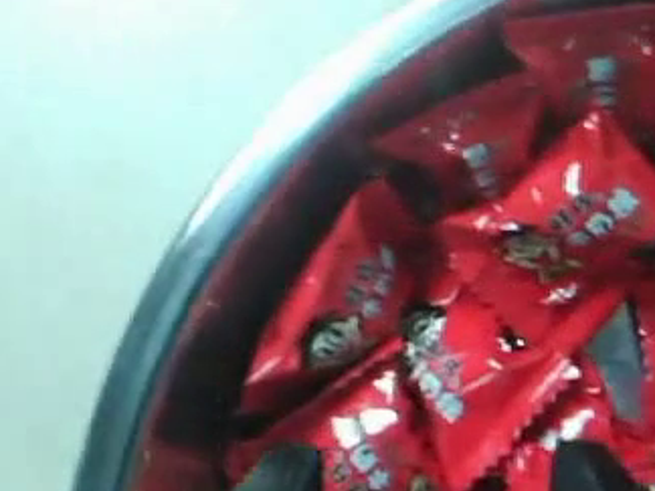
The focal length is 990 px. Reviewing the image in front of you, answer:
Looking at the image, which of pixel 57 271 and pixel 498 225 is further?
pixel 57 271

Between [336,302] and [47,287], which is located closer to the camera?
[336,302]

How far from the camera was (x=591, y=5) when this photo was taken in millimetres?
163

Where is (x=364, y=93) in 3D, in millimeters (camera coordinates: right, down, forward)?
(6, -25, 165)

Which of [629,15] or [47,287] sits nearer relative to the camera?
[629,15]

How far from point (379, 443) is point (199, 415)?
0.104 ft

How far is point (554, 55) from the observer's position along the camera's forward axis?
0.519ft

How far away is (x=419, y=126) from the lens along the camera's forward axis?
165 mm

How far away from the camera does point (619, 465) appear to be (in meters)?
0.10

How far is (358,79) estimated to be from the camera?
0.16 m

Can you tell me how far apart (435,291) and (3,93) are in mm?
100

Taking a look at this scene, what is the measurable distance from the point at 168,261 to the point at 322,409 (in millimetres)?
36

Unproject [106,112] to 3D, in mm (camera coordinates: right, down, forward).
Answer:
(-45, -27, 210)

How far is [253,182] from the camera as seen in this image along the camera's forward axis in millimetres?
166

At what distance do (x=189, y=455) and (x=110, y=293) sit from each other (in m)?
0.04

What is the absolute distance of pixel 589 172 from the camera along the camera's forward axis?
0.16 metres

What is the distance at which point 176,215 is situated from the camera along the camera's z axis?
8.07 inches

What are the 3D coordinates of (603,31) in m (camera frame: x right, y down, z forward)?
(0.044, -0.035, 0.157)

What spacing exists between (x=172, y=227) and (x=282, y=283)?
3.9cm

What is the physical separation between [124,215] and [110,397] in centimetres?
5.4

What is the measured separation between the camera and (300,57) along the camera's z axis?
204mm
